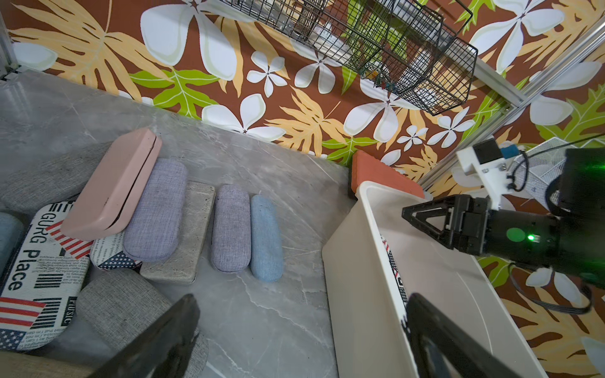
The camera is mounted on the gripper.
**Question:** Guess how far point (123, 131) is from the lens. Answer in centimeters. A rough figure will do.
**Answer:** 42

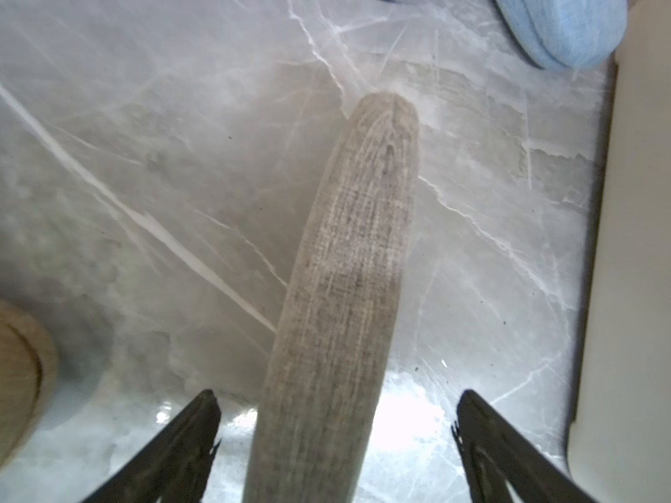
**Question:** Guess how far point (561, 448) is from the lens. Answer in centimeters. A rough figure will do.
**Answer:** 16

